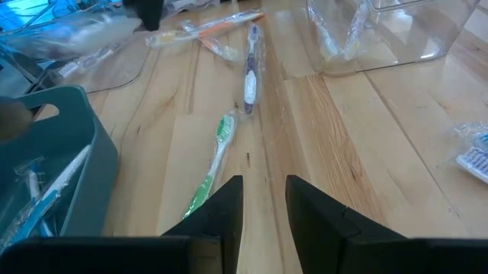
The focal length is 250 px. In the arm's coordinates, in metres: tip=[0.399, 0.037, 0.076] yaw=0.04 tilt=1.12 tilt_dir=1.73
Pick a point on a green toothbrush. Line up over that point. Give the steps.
Green toothbrush: pixel (216, 160)
Going straight down, the gripper lands at: (289, 250)
Error right in the picture ~ -0.058 m
Error up in the picture ~ 0.081 m
Picture right, in the arm's axes = (cos(yaw), sin(yaw)) = (cos(0.04), sin(0.04)) = (0.999, 0.040)
Picture up, in the arm's axes = (-sin(yaw), cos(yaw)) = (-0.040, 0.999)
Move = error right * picture right + error up * picture up = -0.058 * (0.999, 0.040) + 0.081 * (-0.040, 0.999) = (-0.061, 0.079) m
Goal = tip + move = (0.399, 0.037) + (-0.061, 0.079) = (0.338, 0.116) m
Distance to move = sqrt((-0.061)**2 + 0.079**2) = 0.100 m
Lined up to begin with (within 0.02 m)? 0.100 >= 0.02, so no
